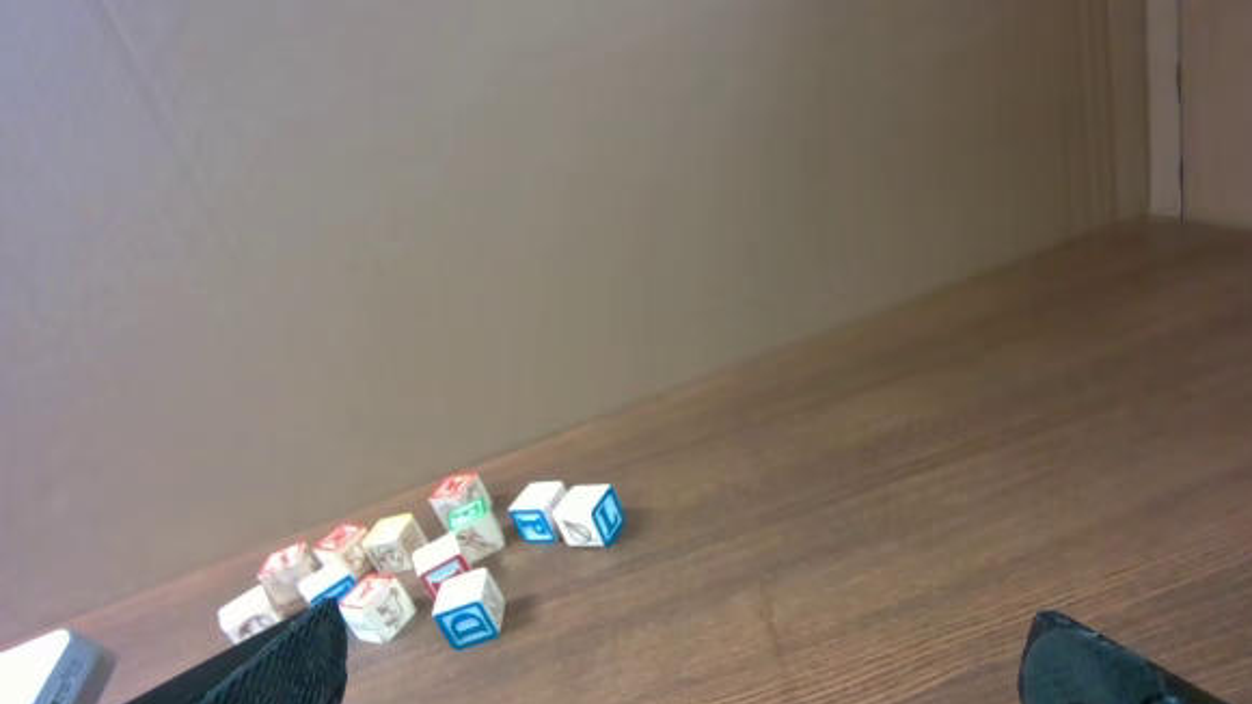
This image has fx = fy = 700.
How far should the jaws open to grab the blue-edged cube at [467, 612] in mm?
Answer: 38 mm.
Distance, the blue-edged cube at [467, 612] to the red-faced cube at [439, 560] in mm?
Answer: 61 mm.
